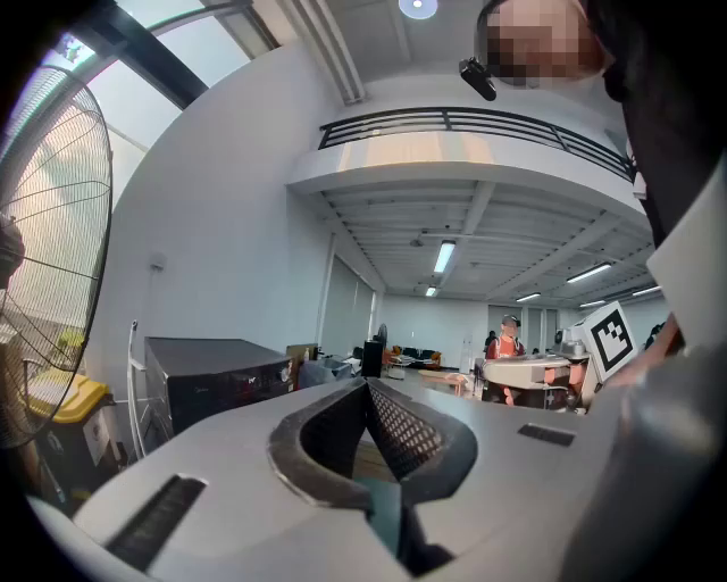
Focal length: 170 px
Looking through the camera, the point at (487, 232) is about 2.29 meters away.
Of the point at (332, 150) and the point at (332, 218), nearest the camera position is the point at (332, 150).
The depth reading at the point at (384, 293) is 6.05 meters.
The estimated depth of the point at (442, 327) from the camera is 5.44 meters.
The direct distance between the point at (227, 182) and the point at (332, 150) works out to 1.11 meters.
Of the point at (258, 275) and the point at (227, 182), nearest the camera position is the point at (227, 182).
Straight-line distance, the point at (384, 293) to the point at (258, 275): 4.95 meters.
